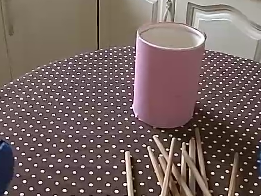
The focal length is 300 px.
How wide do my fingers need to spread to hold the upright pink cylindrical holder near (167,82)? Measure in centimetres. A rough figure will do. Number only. 8
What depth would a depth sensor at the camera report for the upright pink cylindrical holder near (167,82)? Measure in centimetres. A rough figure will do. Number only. 34
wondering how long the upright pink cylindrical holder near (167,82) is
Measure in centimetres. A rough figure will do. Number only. 14
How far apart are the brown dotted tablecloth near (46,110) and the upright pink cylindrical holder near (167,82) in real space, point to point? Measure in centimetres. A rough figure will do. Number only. 17
